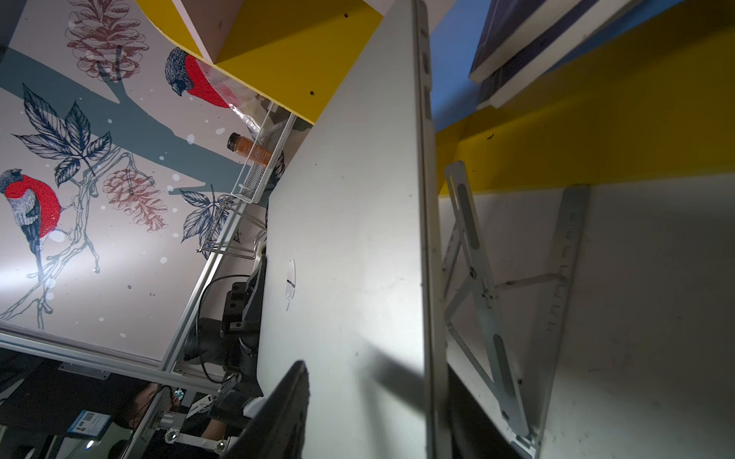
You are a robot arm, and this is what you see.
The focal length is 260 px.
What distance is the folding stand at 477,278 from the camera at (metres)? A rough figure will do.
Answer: Somewhere near 0.20 metres.
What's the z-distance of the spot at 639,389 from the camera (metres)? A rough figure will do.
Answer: It's 0.16 metres away.
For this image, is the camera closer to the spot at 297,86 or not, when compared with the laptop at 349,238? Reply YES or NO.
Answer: NO
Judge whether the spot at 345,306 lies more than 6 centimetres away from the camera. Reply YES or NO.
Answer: YES
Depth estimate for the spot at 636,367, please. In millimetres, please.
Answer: Its depth is about 167 millimetres.
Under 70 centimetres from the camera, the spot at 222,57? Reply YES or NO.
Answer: YES
